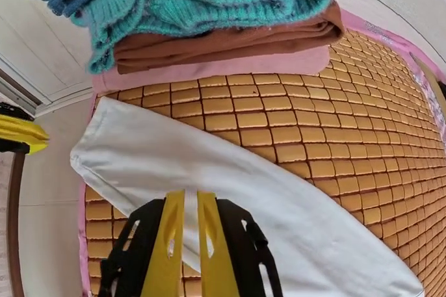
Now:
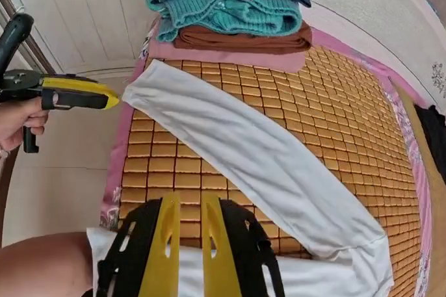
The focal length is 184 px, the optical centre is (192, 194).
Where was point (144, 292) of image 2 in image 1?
on the gripper
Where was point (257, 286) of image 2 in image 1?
on the gripper
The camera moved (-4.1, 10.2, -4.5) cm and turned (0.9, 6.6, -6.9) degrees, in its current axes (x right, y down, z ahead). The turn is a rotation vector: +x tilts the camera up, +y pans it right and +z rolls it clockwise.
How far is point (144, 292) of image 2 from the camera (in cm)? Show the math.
Same point in image 1: it moves with the camera, so can't triangulate
Depth ≈ 6.2 cm
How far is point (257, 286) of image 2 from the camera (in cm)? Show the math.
Same point in image 1: it moves with the camera, so can't triangulate
Depth ≈ 6.3 cm
